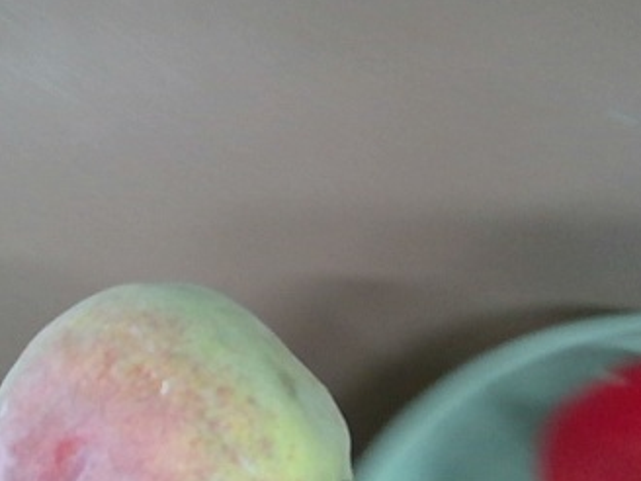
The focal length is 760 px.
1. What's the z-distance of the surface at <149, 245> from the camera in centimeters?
27.8 cm
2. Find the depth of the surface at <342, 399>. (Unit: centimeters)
28.4 cm
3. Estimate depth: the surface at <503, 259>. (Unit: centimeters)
27.8 cm
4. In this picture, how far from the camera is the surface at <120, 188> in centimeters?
27.5 cm
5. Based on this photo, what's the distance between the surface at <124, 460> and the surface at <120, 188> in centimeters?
15.8 cm
